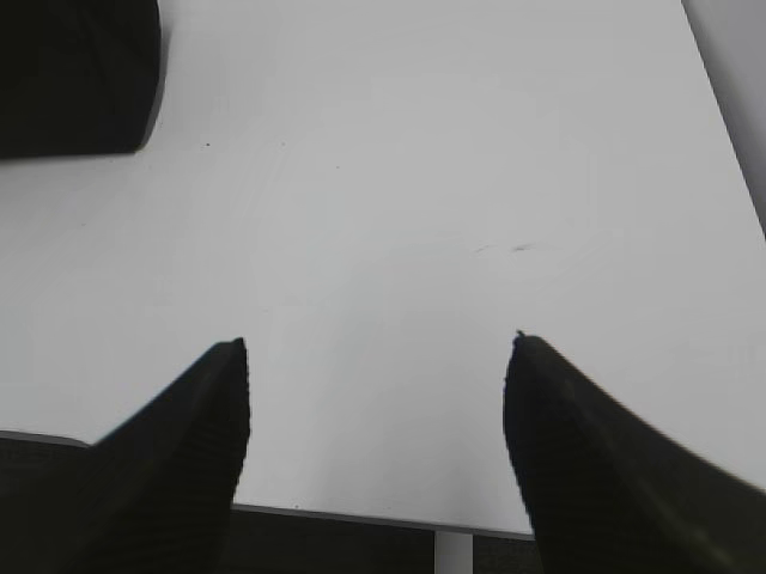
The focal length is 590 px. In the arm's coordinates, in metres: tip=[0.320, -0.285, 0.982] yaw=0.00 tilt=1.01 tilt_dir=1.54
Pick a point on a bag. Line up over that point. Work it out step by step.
Bag: at (72, 72)
Going straight down, the gripper lands at: (350, 553)
Error right in the picture: about -0.187 m
Error up in the picture: about 0.277 m
Picture right, in the arm's axes = (cos(yaw), sin(yaw)) = (cos(0.00), sin(0.00)) = (1.000, 0.000)
Picture up, in the arm's axes = (-sin(yaw), cos(yaw)) = (0.000, 1.000)
Move = error right * picture right + error up * picture up = -0.187 * (1.000, 0.000) + 0.277 * (0.000, 1.000) = (-0.187, 0.277) m
Goal = tip + move = (0.320, -0.285) + (-0.187, 0.277) = (0.133, -0.008) m
Length of the move = sqrt((-0.187)^2 + 0.277^2) = 0.334 m
Lined up already (within 0.02 m)? 0.334 >= 0.02, so no
